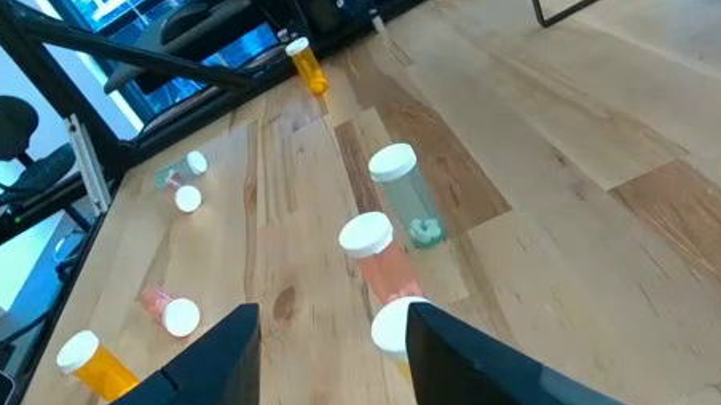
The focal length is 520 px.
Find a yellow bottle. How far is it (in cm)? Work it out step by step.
Pixel: (299, 50)
Edges: (294, 40), (321, 94)
Size in the image = sqrt((321 - 294)**2 + (94 - 40)**2) = 60 px
Real size ~ 6.6 cm
Distance from the camera = focal length * real size / size in the image = 520 * 6.6 / 60 = 57.2 cm
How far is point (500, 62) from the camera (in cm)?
43.4
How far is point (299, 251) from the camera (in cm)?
37.9
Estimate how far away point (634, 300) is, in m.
0.22
